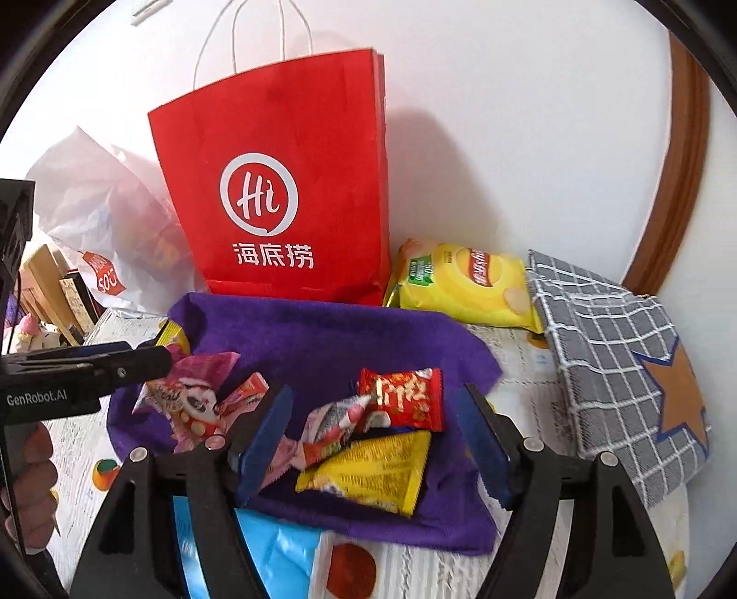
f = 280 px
the surface at (x=578, y=476) z distance from camera - 6 centimeters
the surface at (x=468, y=213) depth beyond the surface at (x=292, y=125) - 17 centimeters
sensor-to-surface at (x=422, y=489) distance - 18 centimeters
Distance (the surface at (x=402, y=308), the surface at (x=468, y=213)) - 17 centimeters
the surface at (x=276, y=107) depth (from camera) - 16 centimeters
